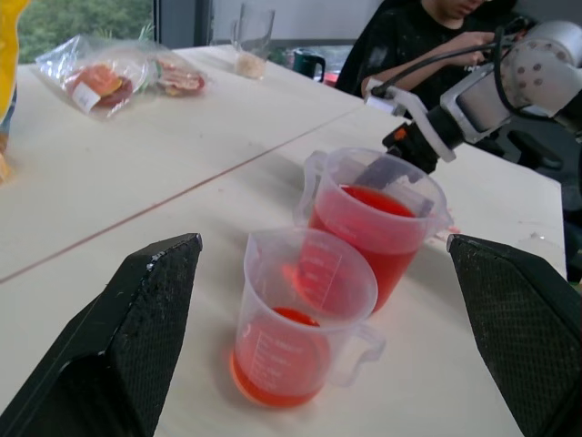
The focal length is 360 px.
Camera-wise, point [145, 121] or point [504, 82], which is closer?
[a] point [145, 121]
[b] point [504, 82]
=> b
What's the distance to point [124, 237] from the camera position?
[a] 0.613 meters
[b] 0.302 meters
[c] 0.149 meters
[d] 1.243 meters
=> b
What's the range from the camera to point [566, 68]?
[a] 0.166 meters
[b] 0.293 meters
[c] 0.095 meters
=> b
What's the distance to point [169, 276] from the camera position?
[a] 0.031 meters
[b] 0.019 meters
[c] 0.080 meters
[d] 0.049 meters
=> c
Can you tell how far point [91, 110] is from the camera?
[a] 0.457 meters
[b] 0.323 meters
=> a
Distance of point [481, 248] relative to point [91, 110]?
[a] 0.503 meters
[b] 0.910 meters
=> a
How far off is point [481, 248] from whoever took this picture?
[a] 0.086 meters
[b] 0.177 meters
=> a
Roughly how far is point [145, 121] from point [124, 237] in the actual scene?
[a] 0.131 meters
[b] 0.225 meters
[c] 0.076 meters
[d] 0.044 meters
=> b
